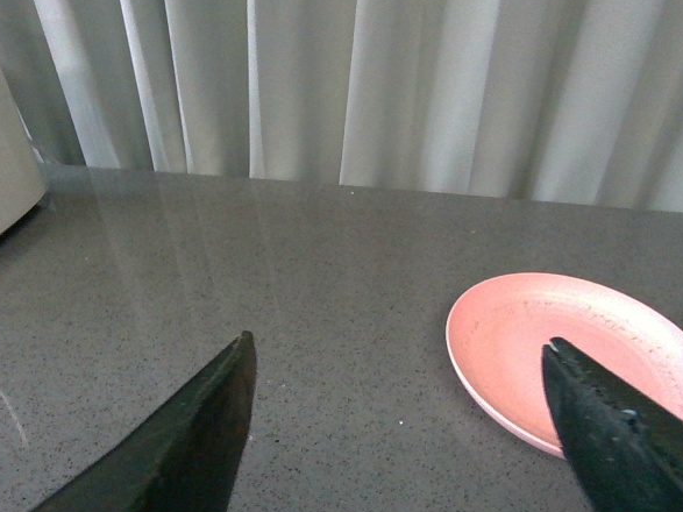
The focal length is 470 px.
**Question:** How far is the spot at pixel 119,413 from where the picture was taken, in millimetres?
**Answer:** 378mm

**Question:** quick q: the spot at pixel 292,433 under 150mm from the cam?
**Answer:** no

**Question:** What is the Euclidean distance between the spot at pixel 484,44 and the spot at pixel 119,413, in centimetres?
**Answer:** 58.5cm

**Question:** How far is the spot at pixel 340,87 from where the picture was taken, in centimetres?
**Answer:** 68.5cm

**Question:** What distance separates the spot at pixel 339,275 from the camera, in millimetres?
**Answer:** 546mm

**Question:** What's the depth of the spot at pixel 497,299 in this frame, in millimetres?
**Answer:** 480mm

